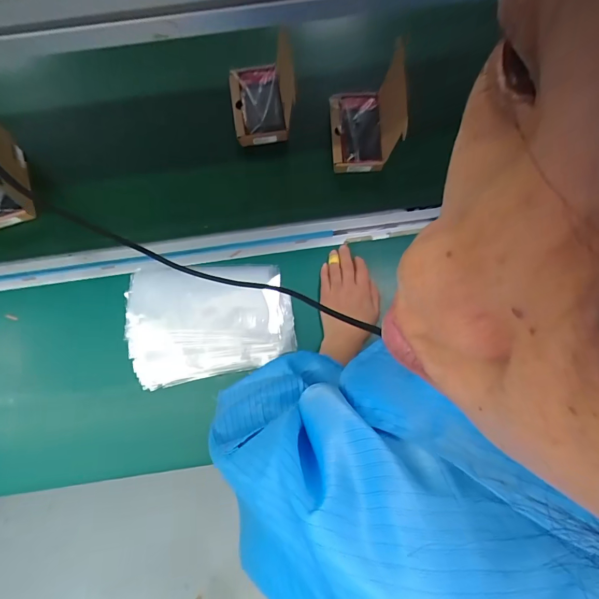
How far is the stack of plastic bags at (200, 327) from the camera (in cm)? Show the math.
Edges: (124, 327), (294, 327)
True size ≈ 26.1 cm
Size in the image = 294 - 124 = 170 px
Focal length ≈ 380 px
Depth = focal length * true size / size in the image = 380 * 26.1 / 170 = 58.3 cm
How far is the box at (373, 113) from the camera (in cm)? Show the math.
Edges: (401, 38), (335, 173)
True size ≈ 23.3 cm
Size in the image = sqrt((401 - 335)^2 + (173 - 38)^2) = 150 px
Depth = focal length * true size / size in the image = 380 * 23.3 / 150 = 59.0 cm
